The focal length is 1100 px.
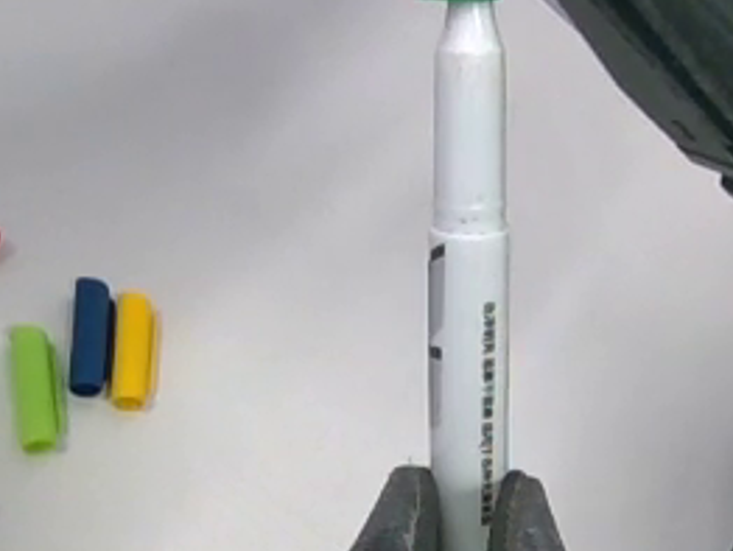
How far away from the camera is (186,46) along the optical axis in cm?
49.3

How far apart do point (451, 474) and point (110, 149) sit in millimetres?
336

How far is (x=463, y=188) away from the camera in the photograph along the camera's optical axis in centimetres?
12.6

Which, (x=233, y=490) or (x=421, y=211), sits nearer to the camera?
(x=233, y=490)

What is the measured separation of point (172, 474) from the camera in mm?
373

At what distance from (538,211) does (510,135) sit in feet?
0.157

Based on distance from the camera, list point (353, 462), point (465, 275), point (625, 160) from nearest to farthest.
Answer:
1. point (465, 275)
2. point (353, 462)
3. point (625, 160)

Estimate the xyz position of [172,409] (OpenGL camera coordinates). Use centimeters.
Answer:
(-6.6, -4.7, -38.6)

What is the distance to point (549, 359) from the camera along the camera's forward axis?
47.7 centimetres

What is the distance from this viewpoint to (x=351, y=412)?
41.7 centimetres

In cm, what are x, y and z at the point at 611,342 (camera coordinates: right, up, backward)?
(11.4, -3.1, -50.1)

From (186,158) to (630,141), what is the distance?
10.28 inches

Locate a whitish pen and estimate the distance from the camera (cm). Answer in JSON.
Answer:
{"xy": [468, 258], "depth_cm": 12.8}

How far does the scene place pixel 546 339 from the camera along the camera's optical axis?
0.484 metres

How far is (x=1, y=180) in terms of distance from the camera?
414 mm

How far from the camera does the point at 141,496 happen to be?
1.194ft

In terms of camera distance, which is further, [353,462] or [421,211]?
[421,211]

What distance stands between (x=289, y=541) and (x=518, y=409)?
0.403ft
